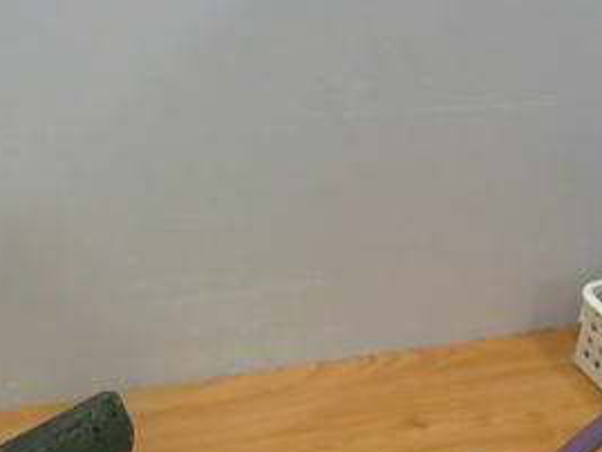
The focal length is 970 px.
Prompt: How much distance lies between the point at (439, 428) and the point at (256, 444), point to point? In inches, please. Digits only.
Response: 5.8

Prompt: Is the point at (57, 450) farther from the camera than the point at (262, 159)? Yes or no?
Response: No.

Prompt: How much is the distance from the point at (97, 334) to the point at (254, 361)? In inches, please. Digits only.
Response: 5.2

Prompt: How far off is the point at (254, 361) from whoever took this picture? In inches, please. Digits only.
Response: 31.8

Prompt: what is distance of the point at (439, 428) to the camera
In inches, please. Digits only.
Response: 30.3

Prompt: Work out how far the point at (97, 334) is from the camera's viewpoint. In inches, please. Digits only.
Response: 29.5

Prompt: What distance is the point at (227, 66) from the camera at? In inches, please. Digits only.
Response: 25.8

